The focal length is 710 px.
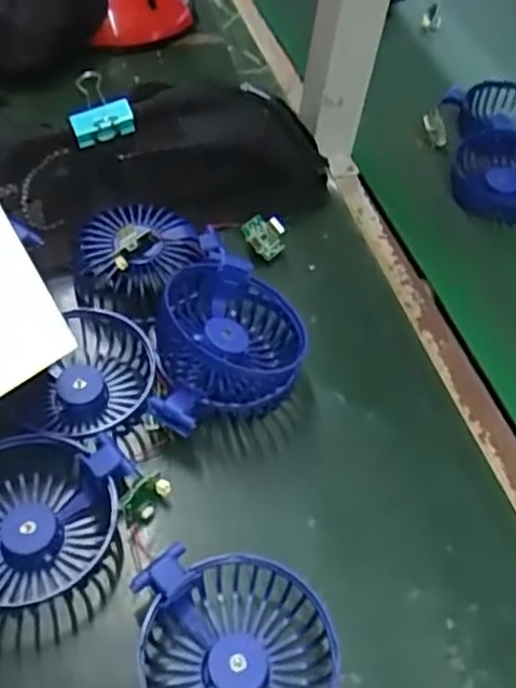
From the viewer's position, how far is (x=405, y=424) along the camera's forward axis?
17.30 inches

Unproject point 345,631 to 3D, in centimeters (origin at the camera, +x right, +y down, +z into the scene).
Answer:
(4.4, 14.5, 36.4)

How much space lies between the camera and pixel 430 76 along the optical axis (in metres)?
0.804

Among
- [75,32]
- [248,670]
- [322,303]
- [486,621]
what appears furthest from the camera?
[75,32]

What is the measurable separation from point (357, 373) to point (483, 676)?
18.5 centimetres

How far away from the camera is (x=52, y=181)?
0.494 meters

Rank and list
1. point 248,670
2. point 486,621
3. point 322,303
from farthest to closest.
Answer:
point 322,303 > point 486,621 > point 248,670

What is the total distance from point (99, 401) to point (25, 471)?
5.8 centimetres

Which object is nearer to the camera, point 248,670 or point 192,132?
point 248,670

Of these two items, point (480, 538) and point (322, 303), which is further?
point (322, 303)

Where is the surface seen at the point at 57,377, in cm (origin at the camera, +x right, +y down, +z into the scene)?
(-12.1, 2.0, 43.2)

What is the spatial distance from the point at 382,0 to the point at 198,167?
0.577 ft

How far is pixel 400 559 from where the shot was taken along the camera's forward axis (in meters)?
0.388

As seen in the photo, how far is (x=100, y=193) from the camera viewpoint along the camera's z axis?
0.509 metres

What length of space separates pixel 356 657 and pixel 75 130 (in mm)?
360

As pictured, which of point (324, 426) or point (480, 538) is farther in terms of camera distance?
point (324, 426)

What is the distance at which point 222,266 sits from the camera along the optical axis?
438mm

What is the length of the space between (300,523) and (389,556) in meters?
0.051

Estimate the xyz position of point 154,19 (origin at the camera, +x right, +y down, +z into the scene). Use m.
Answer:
(-0.102, -0.319, 0.692)

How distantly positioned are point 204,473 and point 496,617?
0.569ft

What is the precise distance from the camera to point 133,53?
0.674 meters

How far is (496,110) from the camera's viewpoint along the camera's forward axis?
64.5 cm

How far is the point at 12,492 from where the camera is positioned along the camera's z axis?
391 millimetres
